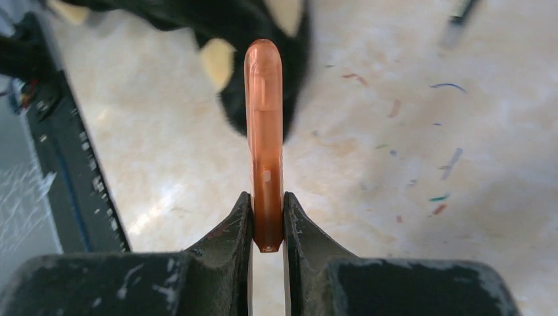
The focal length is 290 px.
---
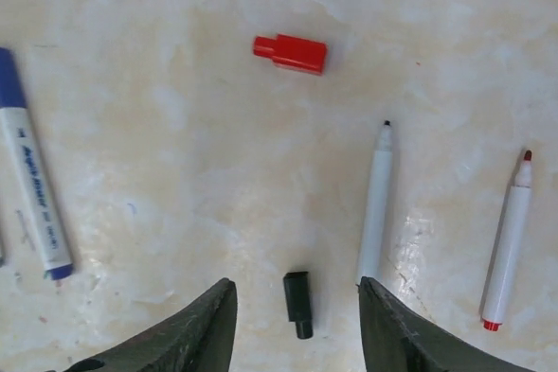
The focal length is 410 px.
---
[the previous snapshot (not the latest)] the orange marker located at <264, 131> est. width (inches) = 0.5
